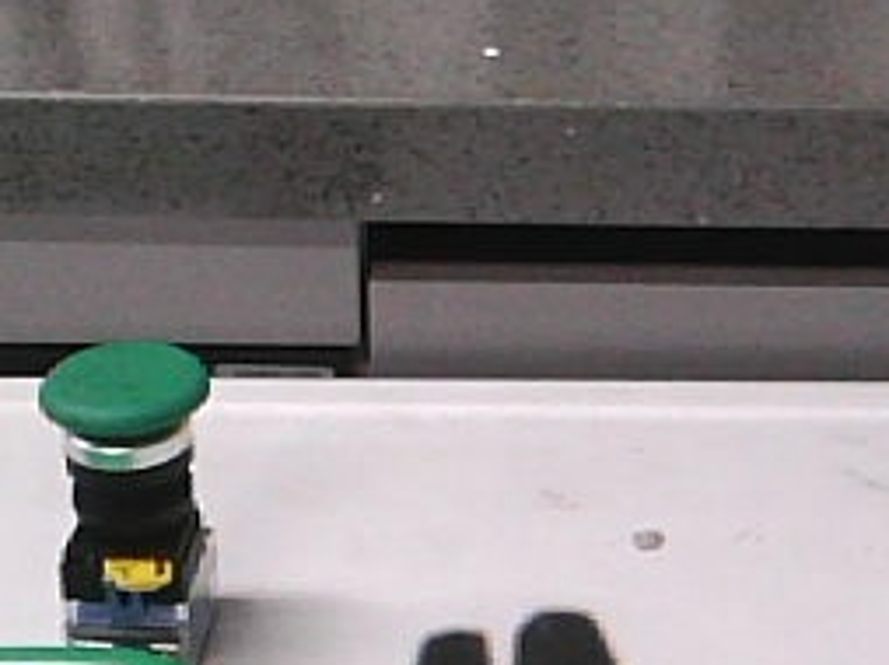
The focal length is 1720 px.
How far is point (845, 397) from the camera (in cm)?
55.6
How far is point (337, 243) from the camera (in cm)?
54.8
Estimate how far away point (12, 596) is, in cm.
45.4
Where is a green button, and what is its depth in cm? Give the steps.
Location: (134, 390)
Endpoints: (40, 393), (204, 393)
Size in the image = 204 - 40 = 164 px
Real size: about 3.7 cm
Distance from the camera = focal length * real size / size in the image = 1720 * 3.7 / 164 = 38.8 cm
